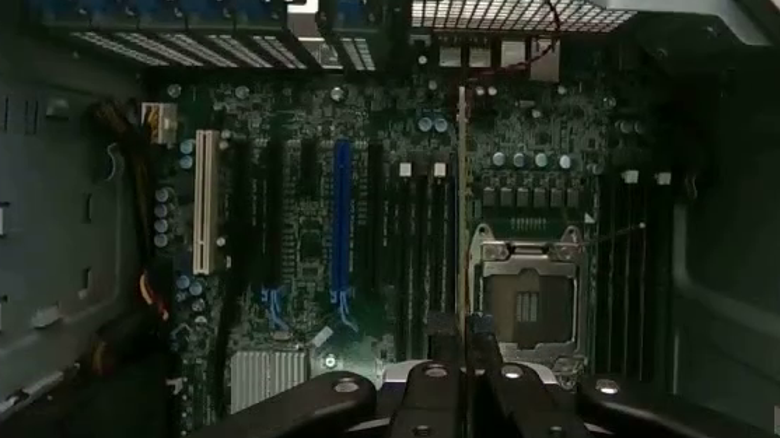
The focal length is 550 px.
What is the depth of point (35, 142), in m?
0.24
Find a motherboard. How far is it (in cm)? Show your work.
Position in the image: (335, 209)
Edge pixels: (158, 259), (598, 204)
Size in pixels = sqrt((598 - 158)^2 + (259 - 204)^2) = 443 px
Actual size ≈ 27.6 cm
Distance = focal length * actual size / size in pixels = 550 * 27.6 / 443 = 34.3 cm
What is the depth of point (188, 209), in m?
0.34
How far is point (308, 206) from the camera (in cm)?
34.5
